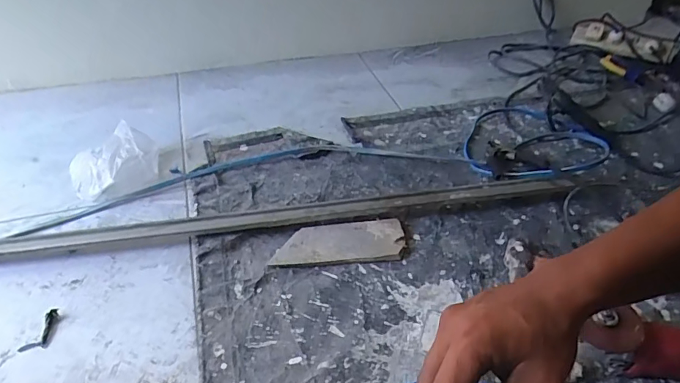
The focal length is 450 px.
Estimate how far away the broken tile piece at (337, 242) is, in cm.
73.2
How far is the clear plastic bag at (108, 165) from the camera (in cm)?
84.7
